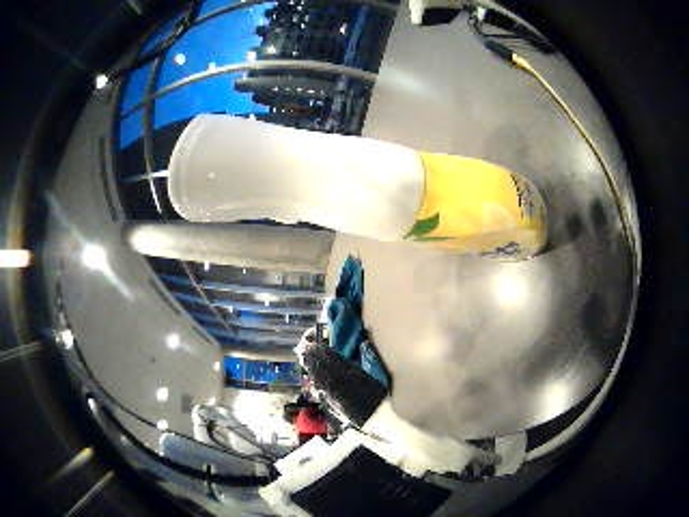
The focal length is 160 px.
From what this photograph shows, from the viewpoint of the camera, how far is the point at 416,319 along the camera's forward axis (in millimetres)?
253

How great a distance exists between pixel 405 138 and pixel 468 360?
0.434 m

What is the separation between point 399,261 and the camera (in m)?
0.331

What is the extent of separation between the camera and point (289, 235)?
1.971 metres

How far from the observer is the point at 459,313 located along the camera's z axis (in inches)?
6.76

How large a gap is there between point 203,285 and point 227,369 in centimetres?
395.1

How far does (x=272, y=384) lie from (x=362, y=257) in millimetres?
6512

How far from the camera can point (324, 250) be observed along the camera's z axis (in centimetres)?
208.1

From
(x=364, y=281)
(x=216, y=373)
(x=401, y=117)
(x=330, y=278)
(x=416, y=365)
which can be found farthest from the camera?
(x=216, y=373)

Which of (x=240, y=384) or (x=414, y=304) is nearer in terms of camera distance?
(x=414, y=304)

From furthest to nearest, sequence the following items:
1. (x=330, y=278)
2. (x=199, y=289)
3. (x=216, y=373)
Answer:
1. (x=216, y=373)
2. (x=199, y=289)
3. (x=330, y=278)

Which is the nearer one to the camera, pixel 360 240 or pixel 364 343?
pixel 364 343

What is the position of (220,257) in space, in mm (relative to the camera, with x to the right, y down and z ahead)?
(-1551, 29, 1728)

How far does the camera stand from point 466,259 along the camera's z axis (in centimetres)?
17.3

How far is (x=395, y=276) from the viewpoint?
0.341 metres

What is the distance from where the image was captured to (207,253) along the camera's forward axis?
64.82 inches

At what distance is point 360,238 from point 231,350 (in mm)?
6534

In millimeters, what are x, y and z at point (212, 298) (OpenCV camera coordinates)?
(-3431, 1119, 3391)

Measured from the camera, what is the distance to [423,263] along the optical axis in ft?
0.841

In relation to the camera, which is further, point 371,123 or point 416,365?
point 371,123

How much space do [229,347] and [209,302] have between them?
2.583 meters

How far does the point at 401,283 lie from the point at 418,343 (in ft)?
0.396

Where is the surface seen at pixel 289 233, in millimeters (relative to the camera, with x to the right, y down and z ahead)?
(-698, -270, 1987)
